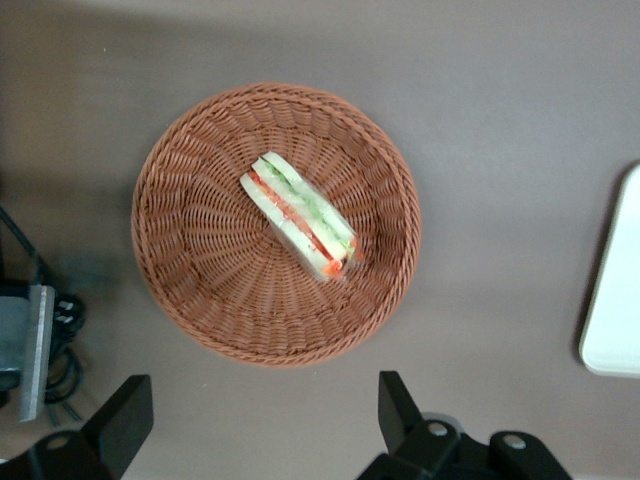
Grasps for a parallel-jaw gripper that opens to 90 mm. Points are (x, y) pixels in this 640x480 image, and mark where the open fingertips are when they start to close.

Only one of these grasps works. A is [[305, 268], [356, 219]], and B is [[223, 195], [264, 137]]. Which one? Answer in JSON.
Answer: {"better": "A", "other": "slips"}

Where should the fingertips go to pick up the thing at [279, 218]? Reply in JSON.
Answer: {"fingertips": [[296, 267], [345, 200]]}

